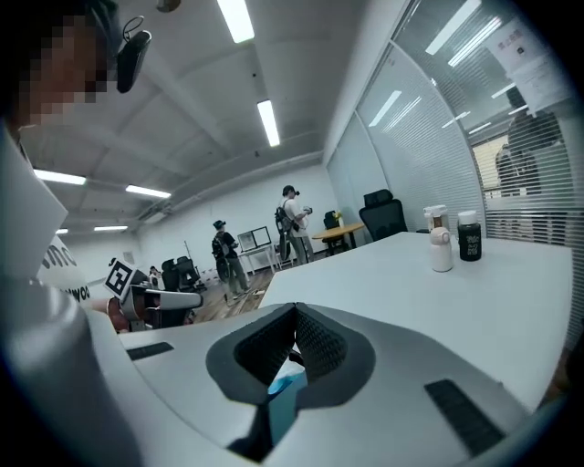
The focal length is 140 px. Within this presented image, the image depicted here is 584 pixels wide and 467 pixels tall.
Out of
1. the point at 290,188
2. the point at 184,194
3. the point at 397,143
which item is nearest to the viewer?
the point at 397,143

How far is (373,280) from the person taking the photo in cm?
45.1

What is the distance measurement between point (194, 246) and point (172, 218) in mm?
1423

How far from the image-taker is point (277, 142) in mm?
2543

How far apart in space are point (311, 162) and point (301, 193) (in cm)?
97.5

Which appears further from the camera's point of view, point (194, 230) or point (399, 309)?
point (194, 230)

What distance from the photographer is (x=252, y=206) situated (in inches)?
148.87

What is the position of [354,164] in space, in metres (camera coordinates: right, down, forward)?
(1.047, -1.213, 2.133)

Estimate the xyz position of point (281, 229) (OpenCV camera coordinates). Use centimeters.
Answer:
(-19.6, -7.8, 213.0)

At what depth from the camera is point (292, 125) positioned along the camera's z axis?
2922mm

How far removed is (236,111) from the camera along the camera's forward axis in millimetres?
2183

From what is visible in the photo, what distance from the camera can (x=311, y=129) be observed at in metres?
3.248

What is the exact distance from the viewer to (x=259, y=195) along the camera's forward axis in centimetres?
375.6

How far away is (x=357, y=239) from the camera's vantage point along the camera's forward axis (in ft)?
9.647

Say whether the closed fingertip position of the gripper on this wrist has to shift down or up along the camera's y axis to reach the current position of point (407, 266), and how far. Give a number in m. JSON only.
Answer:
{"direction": "down", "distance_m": 0.070}

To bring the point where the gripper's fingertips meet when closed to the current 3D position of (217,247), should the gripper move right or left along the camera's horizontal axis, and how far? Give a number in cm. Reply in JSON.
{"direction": "left", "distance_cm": 154.0}

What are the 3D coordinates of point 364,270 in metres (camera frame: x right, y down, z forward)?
(0.307, 0.157, 0.554)

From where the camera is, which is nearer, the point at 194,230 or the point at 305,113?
the point at 305,113

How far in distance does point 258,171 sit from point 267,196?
30.10 inches

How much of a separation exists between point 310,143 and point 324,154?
26.17 inches

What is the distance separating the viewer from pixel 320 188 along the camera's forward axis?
144.54 inches

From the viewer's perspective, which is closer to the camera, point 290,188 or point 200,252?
point 290,188

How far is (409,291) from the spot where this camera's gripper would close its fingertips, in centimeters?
40.6

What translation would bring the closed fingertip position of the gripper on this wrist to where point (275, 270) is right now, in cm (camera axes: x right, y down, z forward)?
(-49.0, 89.1, 341.6)

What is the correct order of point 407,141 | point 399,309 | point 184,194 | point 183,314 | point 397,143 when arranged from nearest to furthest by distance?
point 183,314 → point 399,309 → point 407,141 → point 397,143 → point 184,194

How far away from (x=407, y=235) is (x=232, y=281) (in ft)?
9.460

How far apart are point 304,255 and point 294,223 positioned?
52.8 centimetres
